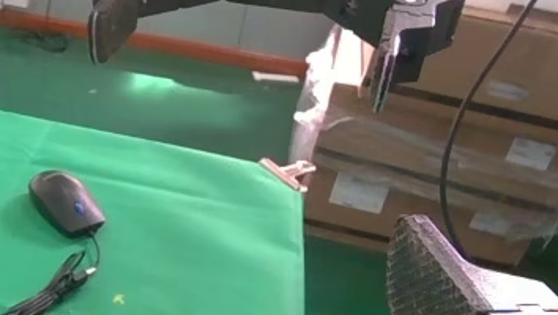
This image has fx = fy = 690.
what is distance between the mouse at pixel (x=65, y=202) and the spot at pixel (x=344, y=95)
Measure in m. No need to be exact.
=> 1.2m
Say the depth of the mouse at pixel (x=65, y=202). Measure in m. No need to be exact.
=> 0.7m
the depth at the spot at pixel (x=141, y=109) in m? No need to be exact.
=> 2.7m
